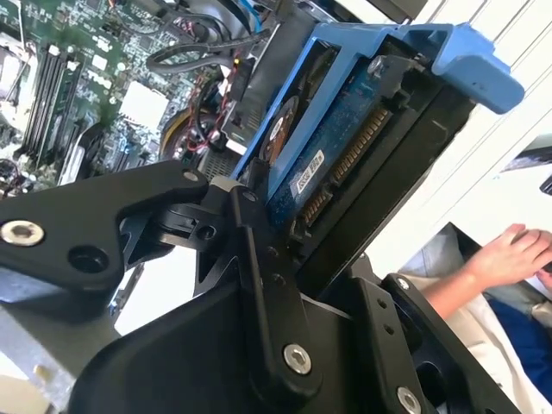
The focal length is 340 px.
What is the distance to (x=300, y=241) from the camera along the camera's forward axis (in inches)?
4.23

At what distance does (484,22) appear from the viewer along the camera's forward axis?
1.216 feet

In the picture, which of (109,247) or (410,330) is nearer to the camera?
(109,247)

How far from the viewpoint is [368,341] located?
8.3cm

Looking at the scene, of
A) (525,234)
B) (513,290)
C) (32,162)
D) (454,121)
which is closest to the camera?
(454,121)

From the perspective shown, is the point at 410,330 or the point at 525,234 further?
the point at 525,234

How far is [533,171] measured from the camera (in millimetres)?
581

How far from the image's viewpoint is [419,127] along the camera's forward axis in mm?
89

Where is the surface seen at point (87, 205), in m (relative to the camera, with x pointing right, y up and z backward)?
(-0.043, 0.000, -0.077)

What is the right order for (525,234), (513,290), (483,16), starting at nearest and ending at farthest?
1. (483,16)
2. (525,234)
3. (513,290)

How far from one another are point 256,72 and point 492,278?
621 mm

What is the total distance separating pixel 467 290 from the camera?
639mm

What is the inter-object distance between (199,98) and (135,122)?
0.382ft

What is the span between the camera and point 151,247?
0.104m

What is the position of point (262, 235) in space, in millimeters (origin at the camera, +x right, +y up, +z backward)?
(-3, -8, -97)

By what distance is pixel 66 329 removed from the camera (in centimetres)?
6.3

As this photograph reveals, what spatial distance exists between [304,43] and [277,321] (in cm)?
22.6

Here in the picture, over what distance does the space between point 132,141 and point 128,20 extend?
135 mm

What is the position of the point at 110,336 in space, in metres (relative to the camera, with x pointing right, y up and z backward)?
(-0.032, -0.026, -0.066)

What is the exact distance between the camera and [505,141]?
0.440 m

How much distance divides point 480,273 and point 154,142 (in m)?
0.617

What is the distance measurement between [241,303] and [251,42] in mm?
238
